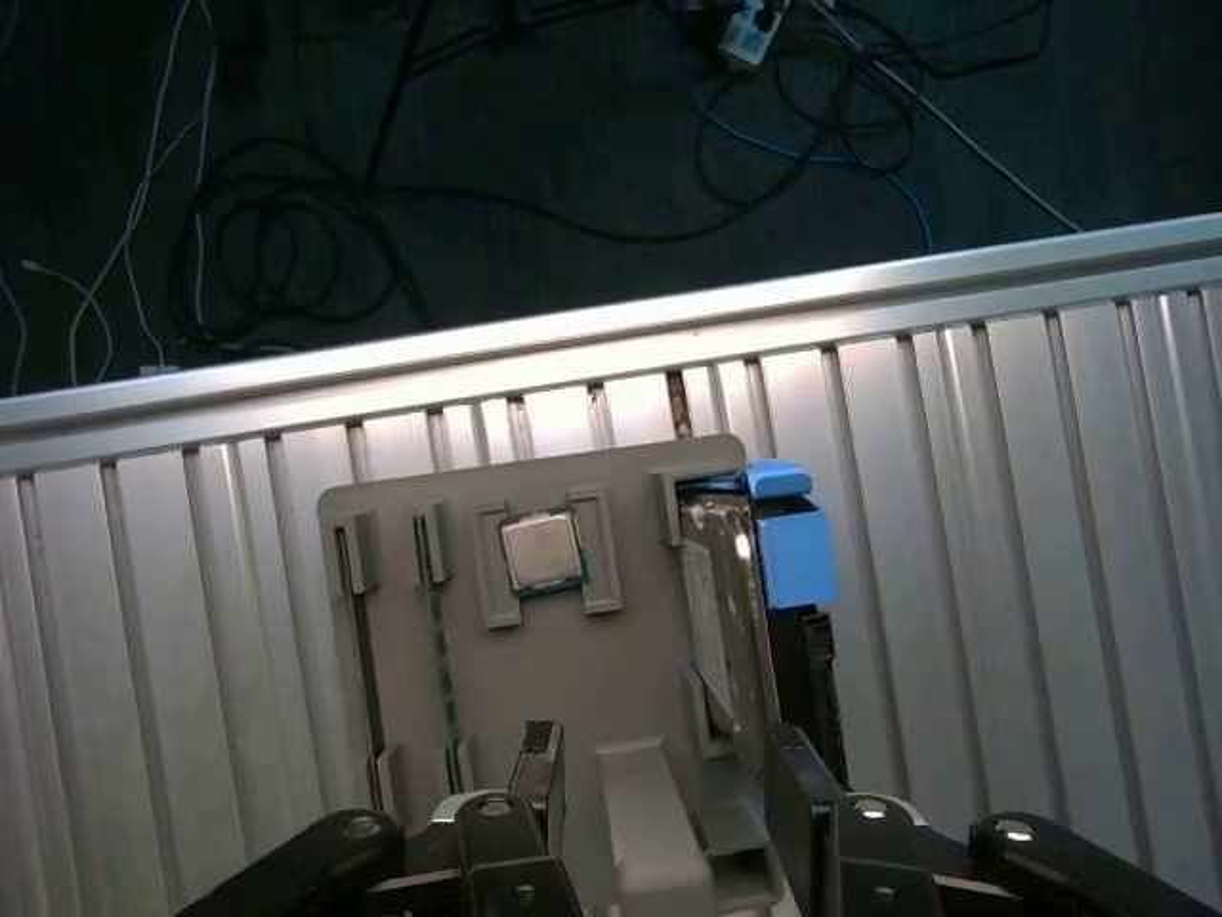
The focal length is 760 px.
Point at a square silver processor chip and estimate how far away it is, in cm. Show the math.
Pixel: (541, 543)
Edge pixels: (536, 515), (549, 588)
Size in the image = √((549 - 536)² + (588 - 515)²) = 74 px
Actual size ≈ 3.5 cm
Distance = focal length · actual size / size in the image = 760 · 3.5 / 74 = 35.9 cm
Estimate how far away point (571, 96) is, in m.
1.225
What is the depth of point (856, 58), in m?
1.267
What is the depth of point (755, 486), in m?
0.213
